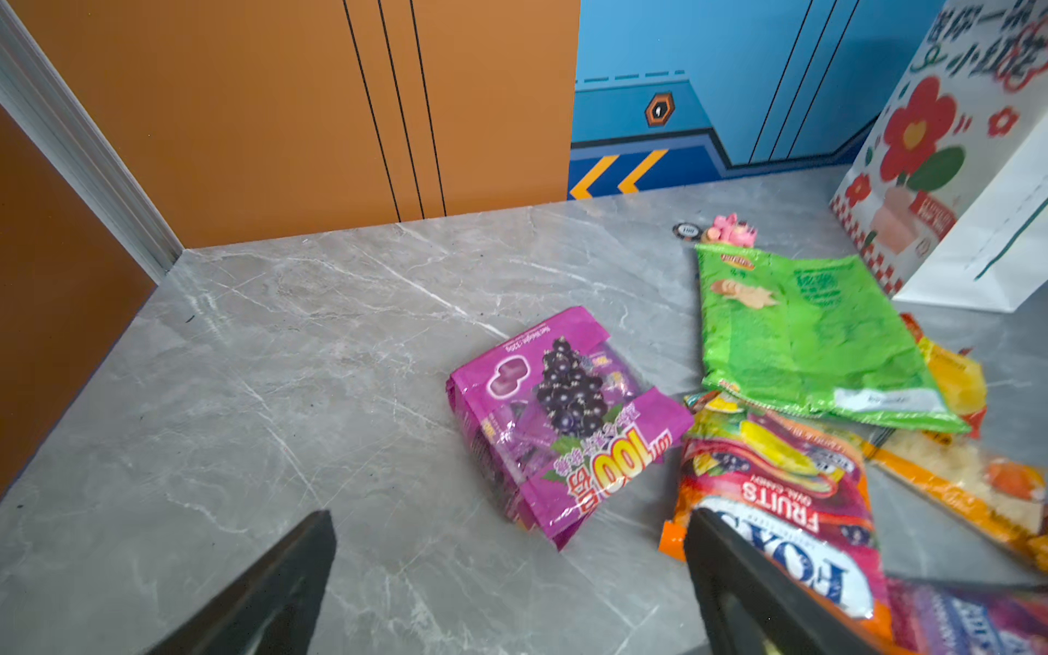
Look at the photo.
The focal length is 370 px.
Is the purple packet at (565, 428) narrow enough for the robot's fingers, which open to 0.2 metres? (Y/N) Y
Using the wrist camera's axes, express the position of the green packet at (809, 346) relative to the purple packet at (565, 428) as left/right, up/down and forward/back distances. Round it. 0.26 metres right, 0.05 metres up, 0.11 metres forward
